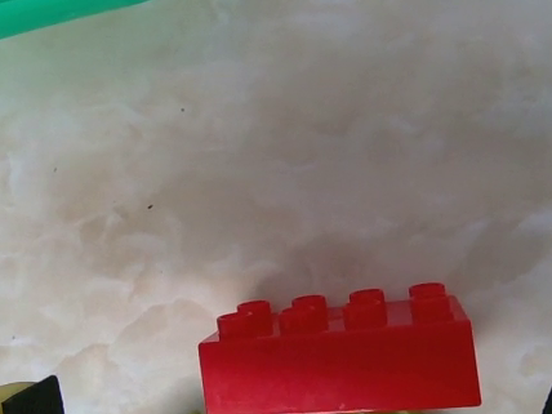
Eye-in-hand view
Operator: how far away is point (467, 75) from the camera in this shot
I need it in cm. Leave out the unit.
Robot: 13.7
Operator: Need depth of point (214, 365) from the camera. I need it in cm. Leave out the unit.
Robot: 12.1
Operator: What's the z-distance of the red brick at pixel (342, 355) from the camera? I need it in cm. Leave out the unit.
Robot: 11.4
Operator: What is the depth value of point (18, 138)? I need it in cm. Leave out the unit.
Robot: 17.1
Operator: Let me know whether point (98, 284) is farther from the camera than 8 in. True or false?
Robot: false
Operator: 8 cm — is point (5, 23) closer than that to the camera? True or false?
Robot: false
